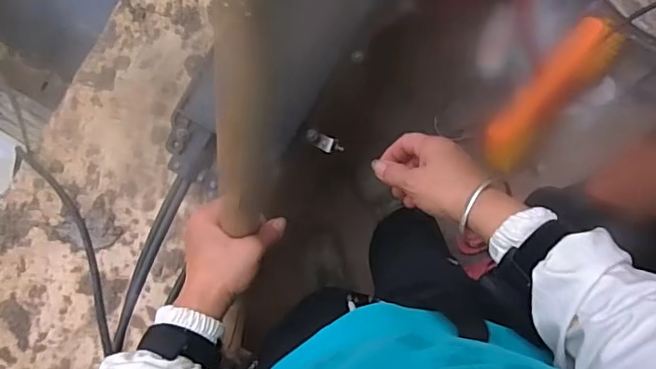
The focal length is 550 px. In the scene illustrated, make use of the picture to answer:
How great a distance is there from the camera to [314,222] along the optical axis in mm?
1059

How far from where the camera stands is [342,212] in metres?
1.080

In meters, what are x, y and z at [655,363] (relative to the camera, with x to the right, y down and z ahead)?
(0.185, 0.101, 0.300)

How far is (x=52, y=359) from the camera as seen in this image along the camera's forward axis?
68.9cm

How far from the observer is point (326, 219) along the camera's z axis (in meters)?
1.070

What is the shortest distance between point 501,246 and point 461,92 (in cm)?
76.7

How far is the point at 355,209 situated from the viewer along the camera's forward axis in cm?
108.7

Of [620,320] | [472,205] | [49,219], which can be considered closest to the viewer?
[620,320]

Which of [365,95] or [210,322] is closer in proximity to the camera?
[210,322]

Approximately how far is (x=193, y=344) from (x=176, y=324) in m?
0.019

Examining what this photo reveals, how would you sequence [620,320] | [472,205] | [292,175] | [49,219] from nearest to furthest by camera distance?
[620,320] < [472,205] < [49,219] < [292,175]

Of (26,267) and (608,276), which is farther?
(26,267)

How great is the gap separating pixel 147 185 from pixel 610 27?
2.892 ft

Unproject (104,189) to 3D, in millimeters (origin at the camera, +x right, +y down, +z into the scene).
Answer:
(-269, 6, 683)

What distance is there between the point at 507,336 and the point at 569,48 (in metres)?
0.812

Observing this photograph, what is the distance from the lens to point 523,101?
1097 mm

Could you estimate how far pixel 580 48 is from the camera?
1.048 metres

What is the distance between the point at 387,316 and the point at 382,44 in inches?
31.16

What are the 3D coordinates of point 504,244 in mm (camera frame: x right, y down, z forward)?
(128, 43, 393)

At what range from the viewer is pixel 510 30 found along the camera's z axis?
1.072 m

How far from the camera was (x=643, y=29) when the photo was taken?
3.677 ft

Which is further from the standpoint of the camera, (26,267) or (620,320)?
(26,267)

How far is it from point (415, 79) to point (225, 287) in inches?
30.20
